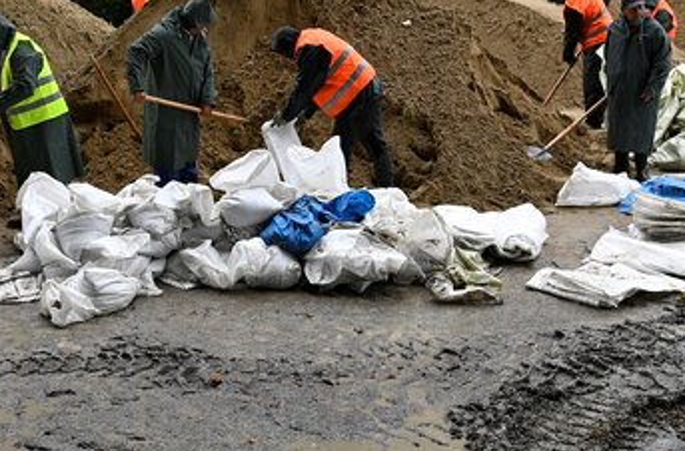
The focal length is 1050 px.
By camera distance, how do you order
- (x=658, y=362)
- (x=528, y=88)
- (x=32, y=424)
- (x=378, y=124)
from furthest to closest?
1. (x=528, y=88)
2. (x=378, y=124)
3. (x=658, y=362)
4. (x=32, y=424)

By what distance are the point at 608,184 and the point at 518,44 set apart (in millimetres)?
7151

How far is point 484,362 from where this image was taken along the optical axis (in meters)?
5.02

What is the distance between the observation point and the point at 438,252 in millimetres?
6094

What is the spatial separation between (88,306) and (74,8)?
31.5 ft

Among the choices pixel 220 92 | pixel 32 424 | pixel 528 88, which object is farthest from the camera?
pixel 528 88

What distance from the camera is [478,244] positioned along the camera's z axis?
6.63m

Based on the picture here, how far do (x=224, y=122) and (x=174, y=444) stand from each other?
5.67m

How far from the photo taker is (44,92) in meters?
7.07

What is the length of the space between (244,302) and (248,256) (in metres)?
0.30

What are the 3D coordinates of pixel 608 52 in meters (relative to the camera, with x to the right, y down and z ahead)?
(2.20, -1.44, 8.98)

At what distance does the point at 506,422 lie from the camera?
4361 millimetres

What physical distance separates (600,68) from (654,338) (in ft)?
22.3

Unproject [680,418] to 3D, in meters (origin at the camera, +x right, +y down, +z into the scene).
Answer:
(1.37, 0.78, 4.44)

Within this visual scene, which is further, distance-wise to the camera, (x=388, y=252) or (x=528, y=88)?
(x=528, y=88)

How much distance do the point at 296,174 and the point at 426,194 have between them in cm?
166

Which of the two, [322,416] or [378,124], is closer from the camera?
[322,416]

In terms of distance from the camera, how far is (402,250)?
615 cm

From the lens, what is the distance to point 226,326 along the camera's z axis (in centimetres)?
553

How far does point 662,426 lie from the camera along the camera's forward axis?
4366mm

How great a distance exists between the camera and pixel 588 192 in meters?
8.37

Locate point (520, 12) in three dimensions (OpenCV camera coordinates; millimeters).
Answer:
(2579, -3107, 15619)

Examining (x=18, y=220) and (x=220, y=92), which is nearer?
(x=18, y=220)
